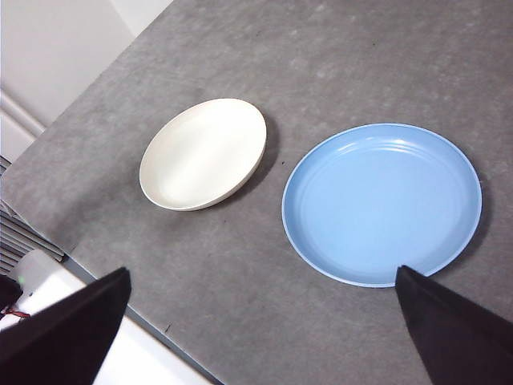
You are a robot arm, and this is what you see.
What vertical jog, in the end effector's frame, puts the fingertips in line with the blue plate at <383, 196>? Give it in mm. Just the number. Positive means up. -78
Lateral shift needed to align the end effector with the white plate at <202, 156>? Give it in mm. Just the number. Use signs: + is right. -90
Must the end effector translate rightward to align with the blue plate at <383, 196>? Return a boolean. True
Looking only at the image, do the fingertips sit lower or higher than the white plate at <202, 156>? Lower
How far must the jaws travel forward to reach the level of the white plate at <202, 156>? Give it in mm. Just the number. 417
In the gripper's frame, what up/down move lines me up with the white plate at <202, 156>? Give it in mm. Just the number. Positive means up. -75
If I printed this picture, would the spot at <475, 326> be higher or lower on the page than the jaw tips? Lower
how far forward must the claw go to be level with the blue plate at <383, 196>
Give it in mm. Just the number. 265
